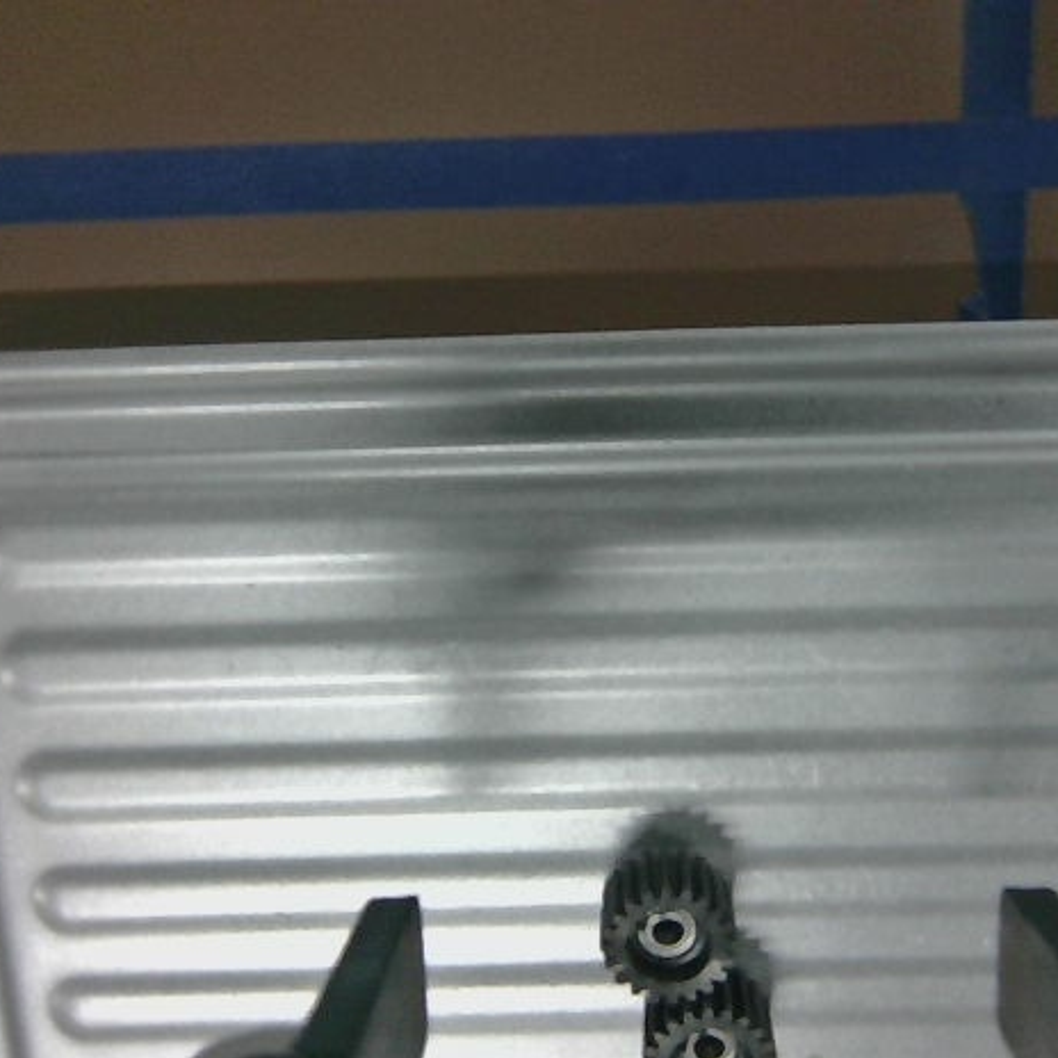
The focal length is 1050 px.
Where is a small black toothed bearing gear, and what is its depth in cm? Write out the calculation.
Position in the image: (664, 901)
Opposite edges: (666, 849), (666, 999)
Apparent span = 999 - 849 = 150 px
True span ~ 2.3 cm
Depth = focal length * true span / apparent span = 1050 * 2.3 / 150 = 16.1 cm
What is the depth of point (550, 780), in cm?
17.2
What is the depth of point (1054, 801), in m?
0.17
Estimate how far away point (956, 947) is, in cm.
17.7
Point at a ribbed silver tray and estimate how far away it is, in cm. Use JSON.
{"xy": [286, 632], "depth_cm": 16.8}
